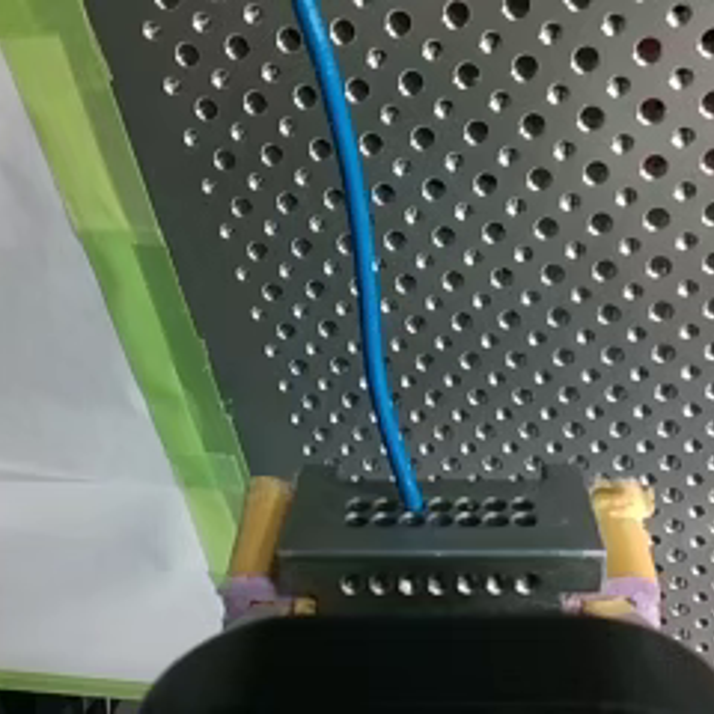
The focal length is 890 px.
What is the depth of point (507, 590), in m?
0.110
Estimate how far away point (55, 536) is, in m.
0.541
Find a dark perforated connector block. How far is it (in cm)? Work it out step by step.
Location: (438, 551)
Edge pixels: (281, 538), (599, 541)
Size in the image = sqrt((599 - 281)**2 + (541 - 538)**2) = 318 px
True size ~ 3.9 cm
Distance from the camera = focal length * true size / size in the image = 890 * 3.9 / 318 = 10.9 cm
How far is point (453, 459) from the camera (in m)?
0.429
